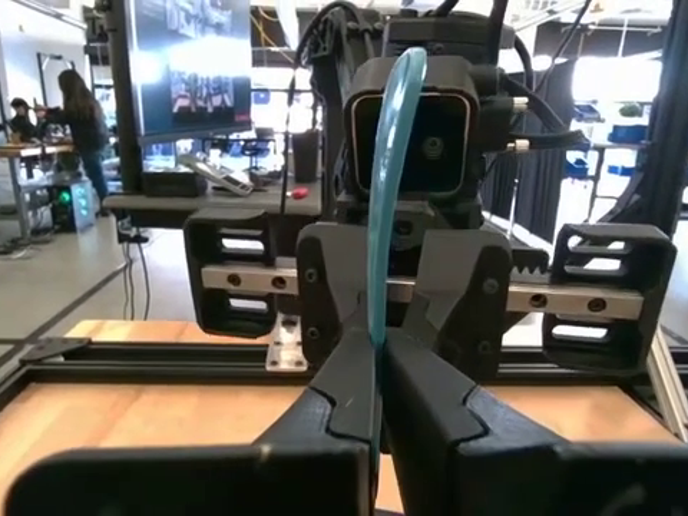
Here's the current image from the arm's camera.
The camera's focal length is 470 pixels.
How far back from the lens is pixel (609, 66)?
about 169.3 inches
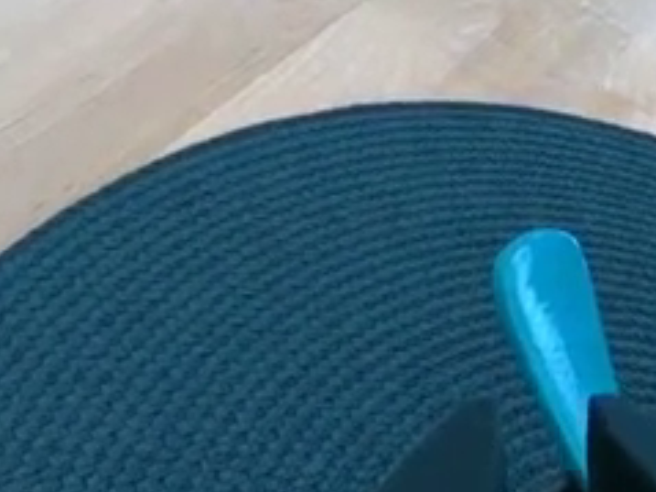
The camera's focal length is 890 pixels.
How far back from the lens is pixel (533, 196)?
about 11.1 inches
